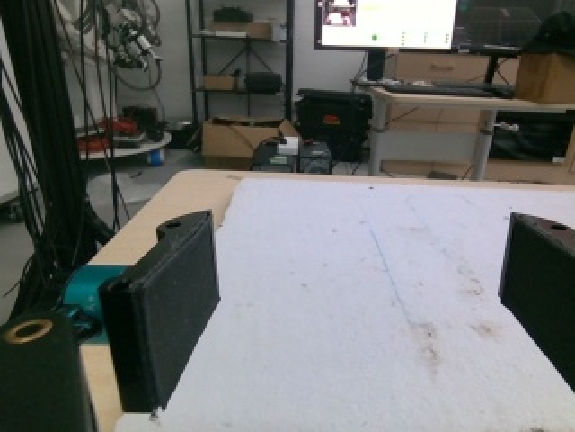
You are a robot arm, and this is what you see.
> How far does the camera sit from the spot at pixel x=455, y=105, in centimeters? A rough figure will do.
145 centimeters
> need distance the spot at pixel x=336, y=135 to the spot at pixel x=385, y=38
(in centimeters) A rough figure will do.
115 centimeters
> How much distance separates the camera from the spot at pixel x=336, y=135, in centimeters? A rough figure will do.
280 centimeters
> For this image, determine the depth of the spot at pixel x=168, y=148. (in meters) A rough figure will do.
3.12 meters
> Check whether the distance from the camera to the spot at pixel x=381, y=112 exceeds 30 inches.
Yes
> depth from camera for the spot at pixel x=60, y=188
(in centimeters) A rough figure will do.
113 centimeters
